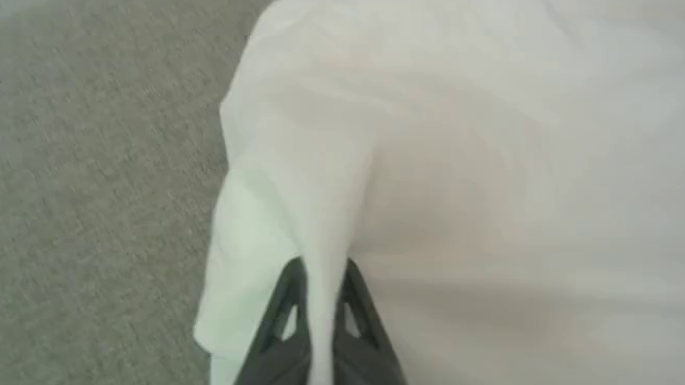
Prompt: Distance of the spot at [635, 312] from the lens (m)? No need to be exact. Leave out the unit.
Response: 0.14

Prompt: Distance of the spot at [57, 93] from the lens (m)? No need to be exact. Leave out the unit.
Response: 0.20

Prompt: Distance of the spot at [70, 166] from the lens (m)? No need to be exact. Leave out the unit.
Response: 0.18

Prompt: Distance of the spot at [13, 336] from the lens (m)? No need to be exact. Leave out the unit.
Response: 0.14

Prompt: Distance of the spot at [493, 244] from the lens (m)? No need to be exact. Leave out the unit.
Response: 0.15

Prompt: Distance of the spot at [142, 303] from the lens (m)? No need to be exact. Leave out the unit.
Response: 0.15

